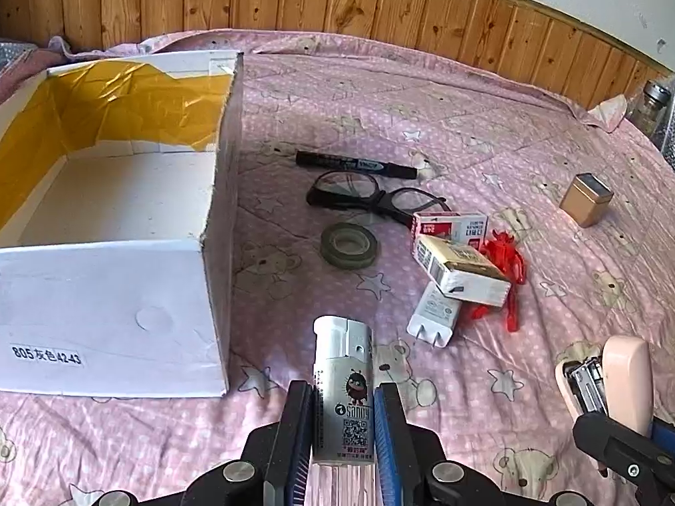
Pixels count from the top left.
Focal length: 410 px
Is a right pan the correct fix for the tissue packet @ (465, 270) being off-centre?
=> yes
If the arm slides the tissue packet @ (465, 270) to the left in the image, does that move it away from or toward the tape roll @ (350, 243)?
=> toward
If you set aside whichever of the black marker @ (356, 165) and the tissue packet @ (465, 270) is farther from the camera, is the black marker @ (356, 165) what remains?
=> no
